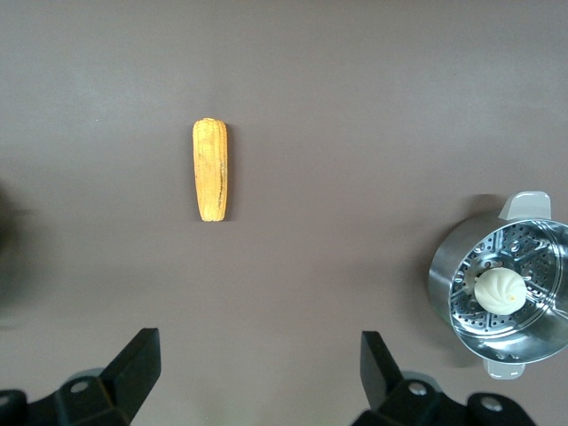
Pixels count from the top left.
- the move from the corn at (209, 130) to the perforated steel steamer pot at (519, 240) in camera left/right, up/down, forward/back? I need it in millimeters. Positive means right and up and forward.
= [498, -163, 71]
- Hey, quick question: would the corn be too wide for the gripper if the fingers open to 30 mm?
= Yes
